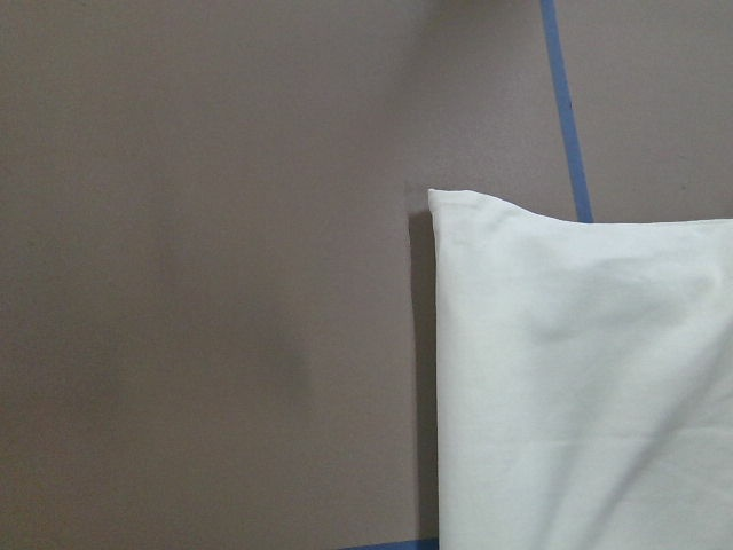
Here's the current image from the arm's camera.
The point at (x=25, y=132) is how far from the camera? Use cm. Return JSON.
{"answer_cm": 26.1}
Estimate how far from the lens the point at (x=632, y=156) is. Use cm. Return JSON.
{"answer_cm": 33.1}
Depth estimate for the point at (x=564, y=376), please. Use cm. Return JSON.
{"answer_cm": 28.0}
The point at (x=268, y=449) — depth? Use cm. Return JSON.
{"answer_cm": 24.6}
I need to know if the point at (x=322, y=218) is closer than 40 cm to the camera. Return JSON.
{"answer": true}
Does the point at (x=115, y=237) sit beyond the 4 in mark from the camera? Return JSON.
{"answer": true}
